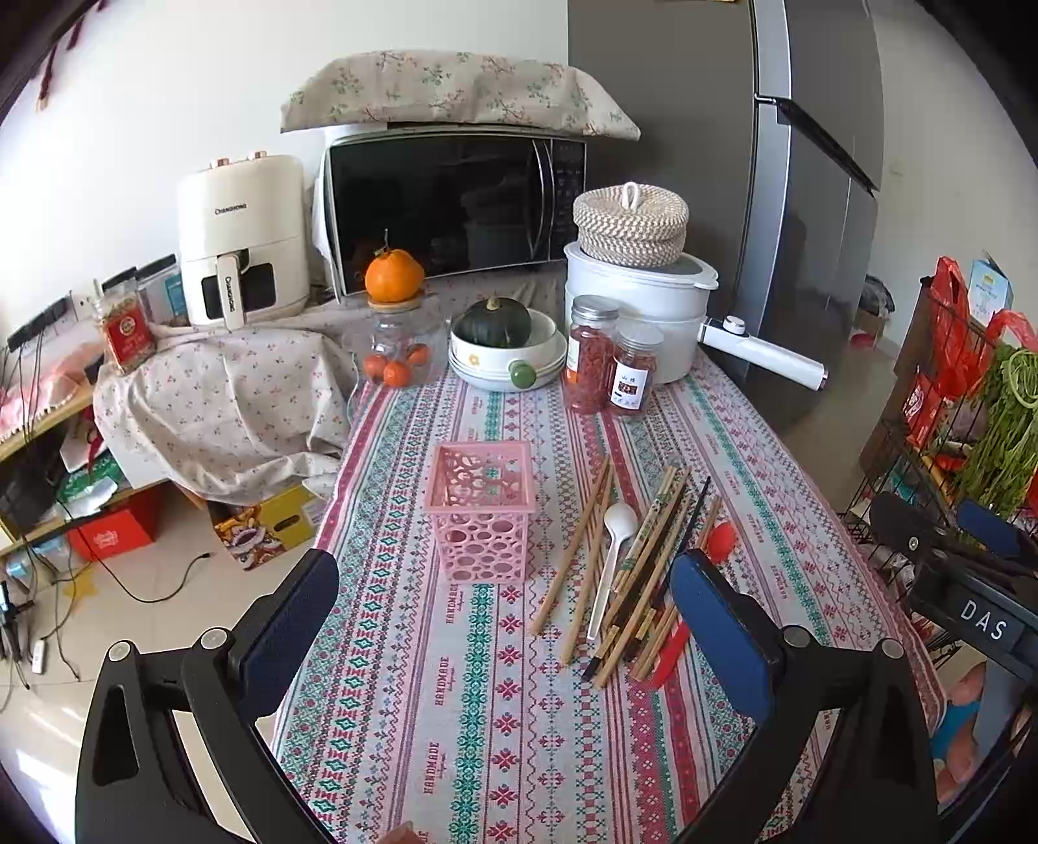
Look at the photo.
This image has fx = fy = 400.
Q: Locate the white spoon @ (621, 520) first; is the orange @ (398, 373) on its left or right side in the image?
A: Left.
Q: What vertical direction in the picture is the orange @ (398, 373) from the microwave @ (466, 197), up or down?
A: Down.
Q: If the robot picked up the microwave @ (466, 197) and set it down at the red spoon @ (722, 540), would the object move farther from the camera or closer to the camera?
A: Closer.
